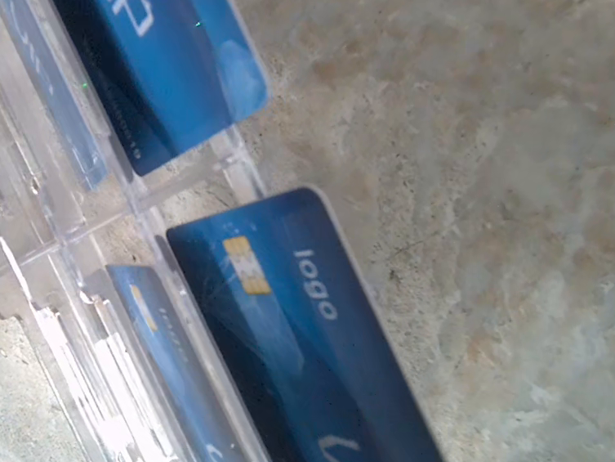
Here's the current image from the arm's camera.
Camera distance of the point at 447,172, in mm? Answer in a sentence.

From where the picture was taken, the point at 447,172 is about 198 millimetres away.

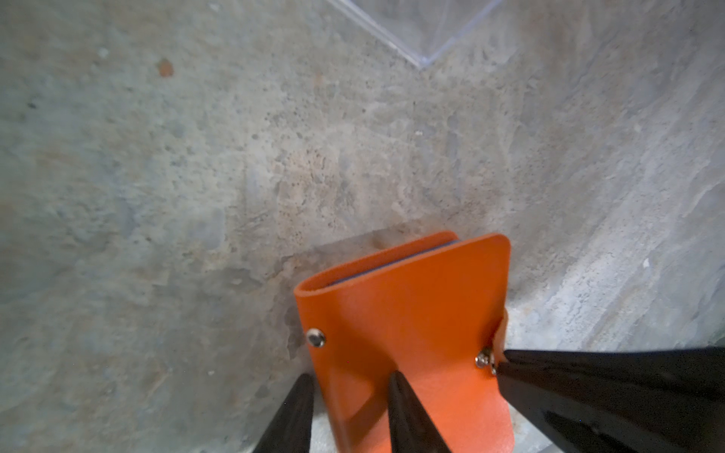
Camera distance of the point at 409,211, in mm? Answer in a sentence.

From where the picture was taken, the point at 409,211 is about 94 millimetres away.

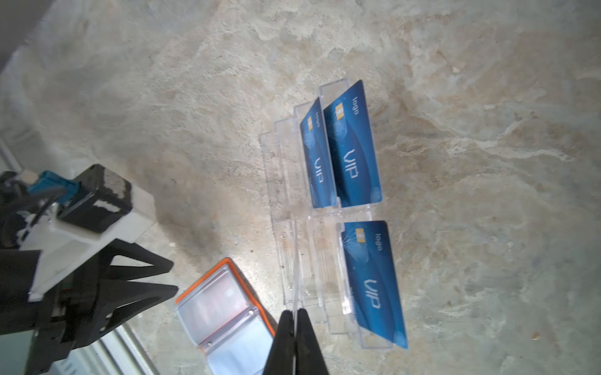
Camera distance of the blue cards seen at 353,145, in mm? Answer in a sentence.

From where the picture was taken, the blue cards seen at 353,145 is about 163 millimetres away.

